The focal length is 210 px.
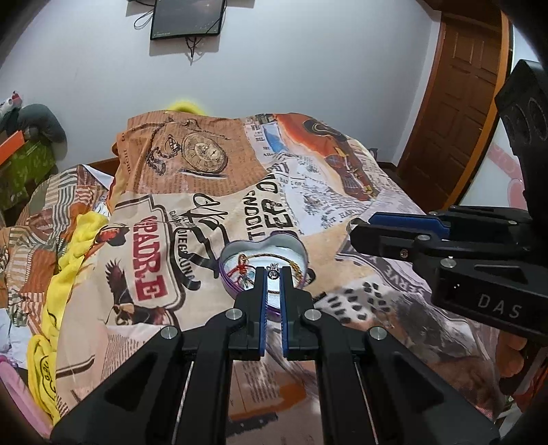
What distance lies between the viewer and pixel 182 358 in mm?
60

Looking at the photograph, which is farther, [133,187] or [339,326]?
[133,187]

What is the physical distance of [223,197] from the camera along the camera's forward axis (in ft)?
1.40

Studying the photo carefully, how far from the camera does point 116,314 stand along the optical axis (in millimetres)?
161

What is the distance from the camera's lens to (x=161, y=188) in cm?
39.1

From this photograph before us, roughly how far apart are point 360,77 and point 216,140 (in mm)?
1375

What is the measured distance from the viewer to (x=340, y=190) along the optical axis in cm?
42.8

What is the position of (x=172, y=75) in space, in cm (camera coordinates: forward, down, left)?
(89.1, -83.2, 58.8)

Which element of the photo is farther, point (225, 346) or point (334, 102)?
point (334, 102)

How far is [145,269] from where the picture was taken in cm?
20.0

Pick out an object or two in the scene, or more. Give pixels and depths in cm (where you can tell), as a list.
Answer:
- yellow cloth (69, 253)
- purple heart-shaped tin (298, 248): 24.5 cm
- small silver charm (273, 274)
- wooden door (459, 96)
- bedspread (212, 205): 37.2 cm

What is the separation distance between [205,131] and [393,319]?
600 millimetres

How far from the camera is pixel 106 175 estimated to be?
23.18 inches

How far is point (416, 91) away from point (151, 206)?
7.572 feet

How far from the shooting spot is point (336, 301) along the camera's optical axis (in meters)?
0.19

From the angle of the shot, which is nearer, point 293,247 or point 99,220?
point 293,247

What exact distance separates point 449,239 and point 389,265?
143mm

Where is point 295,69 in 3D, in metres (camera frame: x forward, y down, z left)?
(1.103, -0.977, -0.133)
